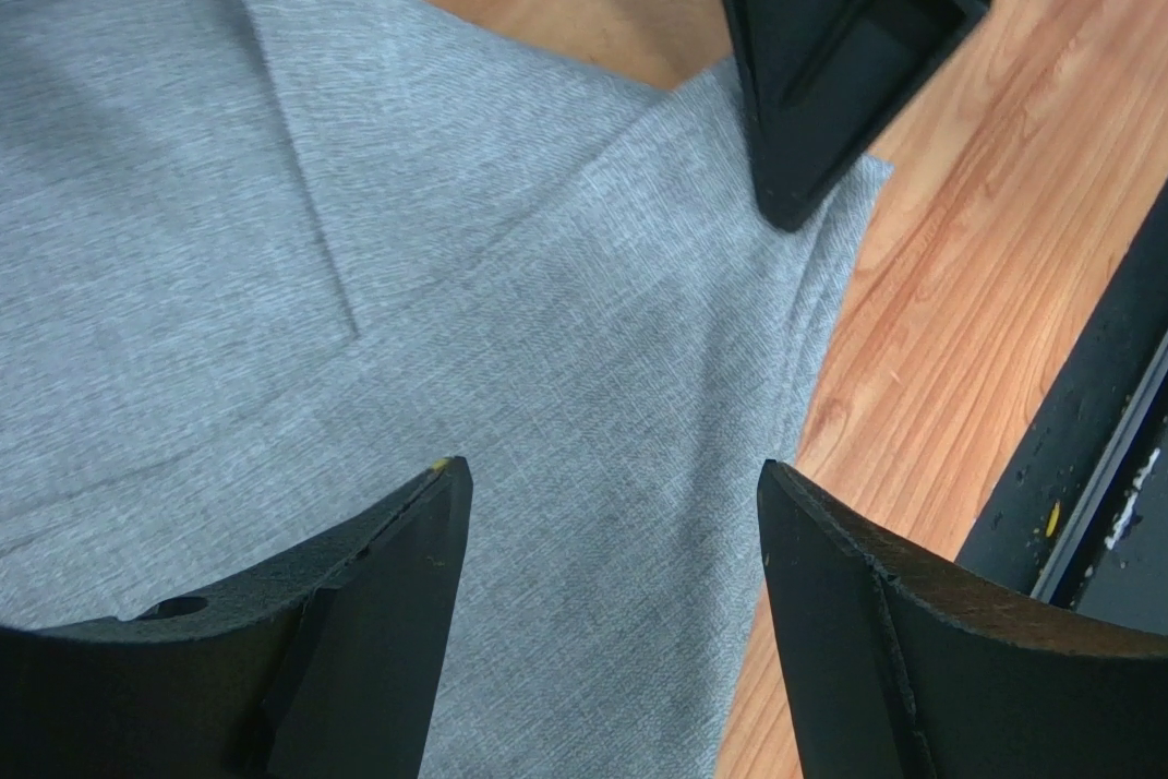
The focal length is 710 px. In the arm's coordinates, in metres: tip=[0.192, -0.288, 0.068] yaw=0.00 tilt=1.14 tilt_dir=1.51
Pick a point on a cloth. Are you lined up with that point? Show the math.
Cloth: at (327, 246)
Going straight down, the gripper lands at: (587, 508)
Offset right in the picture: about -0.079 m
Offset up in the picture: about 0.074 m
Picture right, in the arm's axes = (cos(yaw), sin(yaw)) = (cos(0.00), sin(0.00)) = (1.000, 0.000)
Picture up, in the arm's axes = (-sin(yaw), cos(yaw)) = (0.000, 1.000)
Move = offset right * picture right + offset up * picture up = -0.079 * (1.000, 0.000) + 0.074 * (0.000, 1.000) = (-0.079, 0.074) m
New position = tip + move = (0.192, -0.288) + (-0.079, 0.074) = (0.113, -0.214) m
Distance to move = sqrt((-0.079)^2 + 0.074^2) = 0.108 m
Lined up (within 0.02 m)? 0.108 >= 0.02, so no
